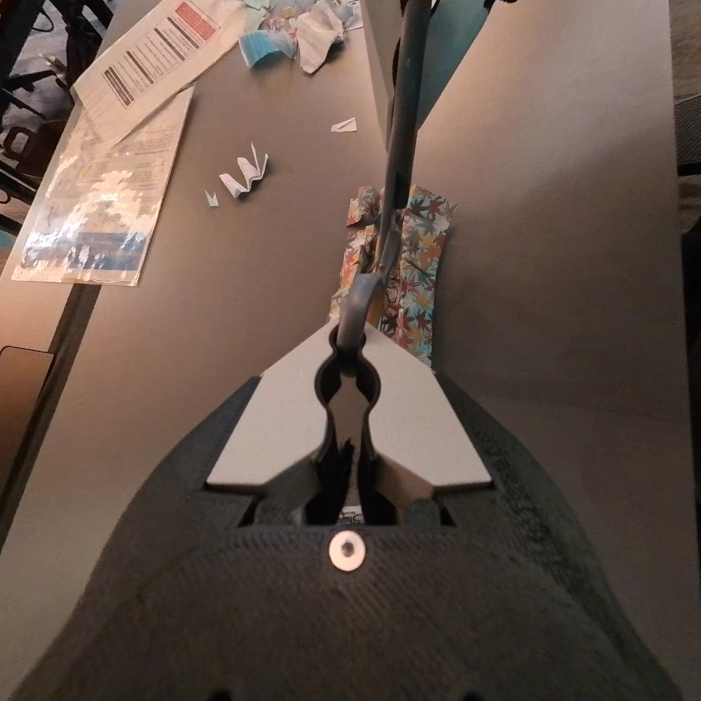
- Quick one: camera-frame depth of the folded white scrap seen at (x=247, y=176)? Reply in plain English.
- The camera sees the folded white scrap seen at (x=247, y=176) at a depth of 33.6 cm.
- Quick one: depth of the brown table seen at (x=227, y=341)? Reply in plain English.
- The camera sees the brown table seen at (x=227, y=341) at a depth of 29.9 cm.
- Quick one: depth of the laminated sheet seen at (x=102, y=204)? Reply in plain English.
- The camera sees the laminated sheet seen at (x=102, y=204) at a depth of 39.4 cm.
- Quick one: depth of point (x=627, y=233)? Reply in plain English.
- The camera sees point (x=627, y=233) at a depth of 23.3 cm.
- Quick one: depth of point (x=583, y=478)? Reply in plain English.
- The camera sees point (x=583, y=478) at a depth of 20.3 cm.
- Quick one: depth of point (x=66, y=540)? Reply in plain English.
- The camera sees point (x=66, y=540) at a depth of 28.8 cm.
